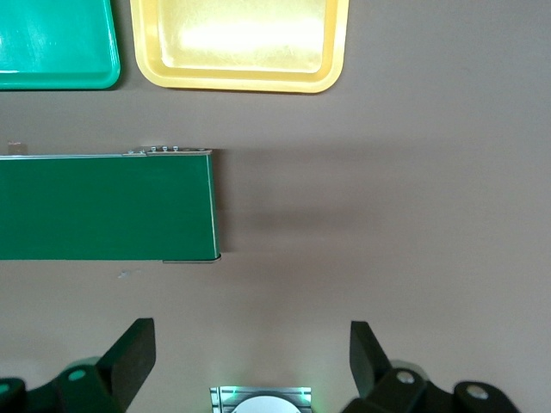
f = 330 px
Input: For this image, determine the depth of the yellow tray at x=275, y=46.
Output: Roughly 17.3 inches.
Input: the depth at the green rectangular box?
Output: It's 17.7 inches away.
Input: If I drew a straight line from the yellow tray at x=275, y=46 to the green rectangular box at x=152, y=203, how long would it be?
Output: About 10.5 inches.
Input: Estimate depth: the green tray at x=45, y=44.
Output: Roughly 17.6 inches from the viewpoint.
